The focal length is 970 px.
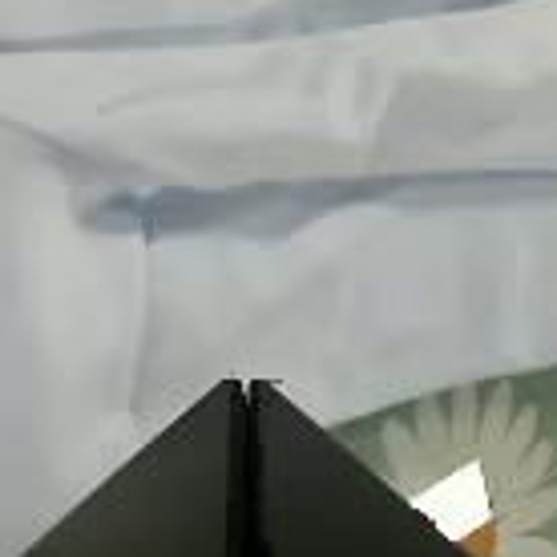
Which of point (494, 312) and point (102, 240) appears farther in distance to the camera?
point (494, 312)

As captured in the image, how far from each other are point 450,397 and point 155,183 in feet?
0.48

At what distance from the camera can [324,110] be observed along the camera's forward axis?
0.33 meters

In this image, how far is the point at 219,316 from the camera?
0.999 ft

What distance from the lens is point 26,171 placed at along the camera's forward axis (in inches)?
10.49

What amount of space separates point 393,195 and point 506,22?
0.10 meters

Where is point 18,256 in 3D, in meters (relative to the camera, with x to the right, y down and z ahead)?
(-0.071, -0.006, 0.265)

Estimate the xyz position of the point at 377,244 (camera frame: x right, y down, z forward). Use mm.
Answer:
(35, -12, 346)

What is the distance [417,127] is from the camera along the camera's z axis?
1.176 feet

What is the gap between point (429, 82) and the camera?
0.36 meters

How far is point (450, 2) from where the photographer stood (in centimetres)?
36.9

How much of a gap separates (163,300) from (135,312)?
1.0 centimetres

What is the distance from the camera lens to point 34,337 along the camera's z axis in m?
0.27

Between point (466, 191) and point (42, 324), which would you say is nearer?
point (42, 324)

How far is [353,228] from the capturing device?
1.113 ft

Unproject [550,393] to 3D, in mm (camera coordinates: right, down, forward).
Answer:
(112, 47, 402)

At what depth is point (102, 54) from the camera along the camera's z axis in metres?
0.28

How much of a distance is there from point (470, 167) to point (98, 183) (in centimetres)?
15.9

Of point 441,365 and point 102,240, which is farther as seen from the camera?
point 441,365

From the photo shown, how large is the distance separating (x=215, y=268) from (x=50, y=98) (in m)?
0.07

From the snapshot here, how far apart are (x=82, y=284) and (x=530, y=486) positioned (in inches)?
8.35
